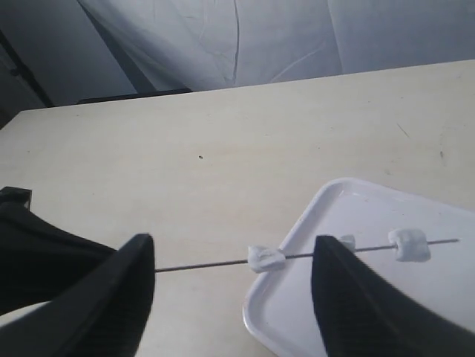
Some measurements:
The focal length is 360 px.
**Question:** If the tray at pixel (365, 210) were pushed to the right in the image, would it end up nearer the photo's centre?
**Answer:** No

**Question:** To keep clear of the skewer at pixel (442, 241), which way should the gripper head, right or left, from the camera's view?
**Answer:** Left

